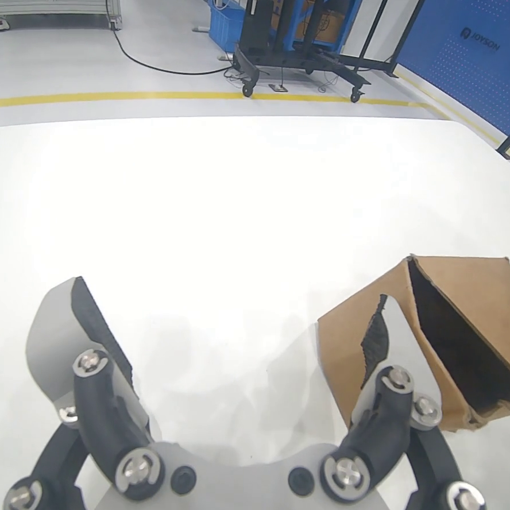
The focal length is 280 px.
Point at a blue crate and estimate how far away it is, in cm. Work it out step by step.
Position in the image: (227, 22)
Opposite edges: (225, 51), (227, 4)
Apparent size = √((227 − 225)² + (51 − 4)²) = 47 px
Actual size ≈ 37.6 cm
Depth = focal length × actual size ÷ apparent size = 280 × 37.6 ÷ 47 = 224.0 cm
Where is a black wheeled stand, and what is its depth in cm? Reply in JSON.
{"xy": [254, 53], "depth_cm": 185.6}
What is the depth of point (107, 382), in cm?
7.2
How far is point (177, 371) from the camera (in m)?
0.154
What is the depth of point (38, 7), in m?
1.846
